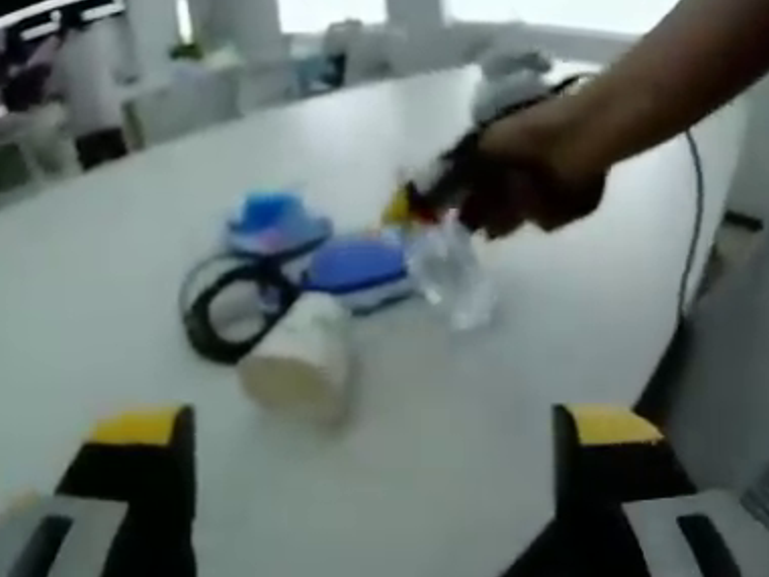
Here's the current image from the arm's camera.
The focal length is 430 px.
In a mirrored copy of this image, which would be further left, the bottle @ 444,266 or the white cup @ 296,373?

The bottle

Of the white cup and the bottle @ 444,266, how many sit further right in the photo than the bottle @ 444,266: none or one?

None

If the photo is rotated 90 degrees clockwise, which ends up farther left: the bottle @ 444,266 or the white cup?

The white cup

